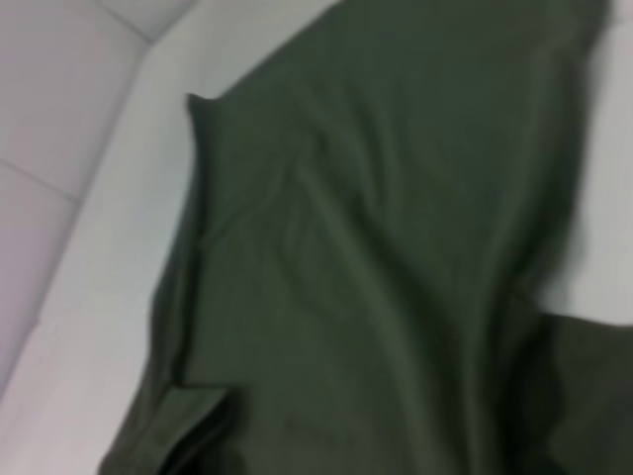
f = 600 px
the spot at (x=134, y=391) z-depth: 57 centimeters
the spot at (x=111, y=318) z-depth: 70 centimeters
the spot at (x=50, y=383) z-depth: 74 centimeters
